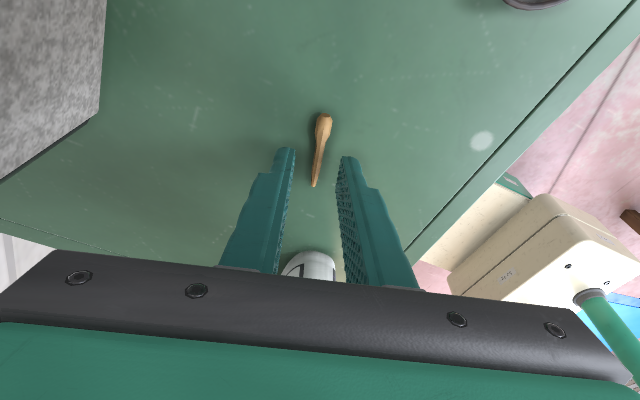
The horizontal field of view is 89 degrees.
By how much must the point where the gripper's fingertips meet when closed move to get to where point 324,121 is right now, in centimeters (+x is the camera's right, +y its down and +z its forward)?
(0.5, -2.8, -1.0)

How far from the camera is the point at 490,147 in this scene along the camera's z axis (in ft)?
0.709

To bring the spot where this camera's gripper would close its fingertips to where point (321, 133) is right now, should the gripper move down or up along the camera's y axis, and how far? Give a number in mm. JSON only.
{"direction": "up", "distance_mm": 22}

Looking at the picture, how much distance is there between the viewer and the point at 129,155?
0.737ft

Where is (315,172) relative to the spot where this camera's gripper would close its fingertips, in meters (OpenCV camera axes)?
(0.000, 0.000, 0.016)

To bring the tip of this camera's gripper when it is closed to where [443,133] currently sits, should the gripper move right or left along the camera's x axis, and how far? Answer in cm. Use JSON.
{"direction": "right", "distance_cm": 8.2}

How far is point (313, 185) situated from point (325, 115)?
0.176 feet

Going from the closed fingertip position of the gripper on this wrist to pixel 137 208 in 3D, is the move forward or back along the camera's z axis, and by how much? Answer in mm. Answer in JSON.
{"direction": "forward", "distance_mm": 45}

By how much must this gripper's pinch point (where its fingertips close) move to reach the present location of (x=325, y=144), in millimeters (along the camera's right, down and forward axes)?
(6, -18, 10)

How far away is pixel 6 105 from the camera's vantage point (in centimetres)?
11.2

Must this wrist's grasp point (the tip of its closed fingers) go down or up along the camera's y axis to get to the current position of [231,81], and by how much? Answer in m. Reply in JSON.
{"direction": "up", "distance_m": 0.051}

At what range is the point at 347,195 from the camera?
0.157 metres

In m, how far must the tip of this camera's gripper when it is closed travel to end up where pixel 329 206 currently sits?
0.048

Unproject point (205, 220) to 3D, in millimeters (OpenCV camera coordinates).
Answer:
(-90, 16, 259)

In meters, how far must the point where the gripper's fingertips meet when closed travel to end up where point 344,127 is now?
0.033

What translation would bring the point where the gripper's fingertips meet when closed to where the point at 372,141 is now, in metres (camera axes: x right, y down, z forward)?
(0.037, -0.019, 0.008)

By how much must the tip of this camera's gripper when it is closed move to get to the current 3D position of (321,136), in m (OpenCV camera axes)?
(0.004, -0.020, -0.004)

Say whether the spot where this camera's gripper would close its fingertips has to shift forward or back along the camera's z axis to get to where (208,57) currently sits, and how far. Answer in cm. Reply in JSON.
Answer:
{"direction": "back", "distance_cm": 2.2}
